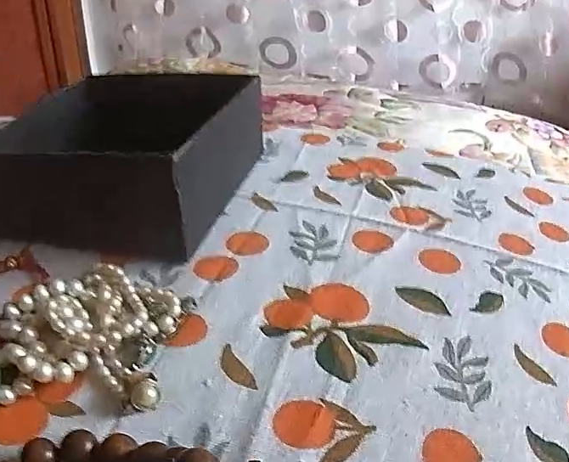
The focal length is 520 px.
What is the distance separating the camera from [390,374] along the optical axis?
0.188m

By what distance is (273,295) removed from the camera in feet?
0.738

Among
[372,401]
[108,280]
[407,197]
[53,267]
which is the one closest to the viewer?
[372,401]

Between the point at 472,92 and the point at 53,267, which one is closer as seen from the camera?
the point at 53,267

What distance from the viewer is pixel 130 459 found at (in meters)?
0.145

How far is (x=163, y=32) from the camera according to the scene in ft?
7.153

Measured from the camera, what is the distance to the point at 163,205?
0.738ft

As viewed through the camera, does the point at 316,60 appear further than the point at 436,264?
Yes

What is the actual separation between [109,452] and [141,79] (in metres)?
0.252

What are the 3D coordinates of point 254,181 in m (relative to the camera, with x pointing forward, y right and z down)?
(0.314, -0.017, -0.030)

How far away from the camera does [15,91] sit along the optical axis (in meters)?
1.215

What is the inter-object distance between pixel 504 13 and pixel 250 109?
1898mm

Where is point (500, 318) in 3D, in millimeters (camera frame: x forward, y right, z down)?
(217, 96, 34)

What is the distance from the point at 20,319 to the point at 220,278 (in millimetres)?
90

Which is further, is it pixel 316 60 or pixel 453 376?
pixel 316 60

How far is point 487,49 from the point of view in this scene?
74.01 inches

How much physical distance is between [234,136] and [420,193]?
0.376 ft

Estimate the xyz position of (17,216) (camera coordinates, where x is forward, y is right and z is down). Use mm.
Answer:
(252, -139, -12)

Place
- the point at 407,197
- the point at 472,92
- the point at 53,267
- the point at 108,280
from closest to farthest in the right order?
the point at 108,280, the point at 53,267, the point at 407,197, the point at 472,92

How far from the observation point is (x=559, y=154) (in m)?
1.120

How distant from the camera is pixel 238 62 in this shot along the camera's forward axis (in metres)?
2.179

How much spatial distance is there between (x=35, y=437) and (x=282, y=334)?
0.103 meters

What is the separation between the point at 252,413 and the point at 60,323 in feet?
0.257
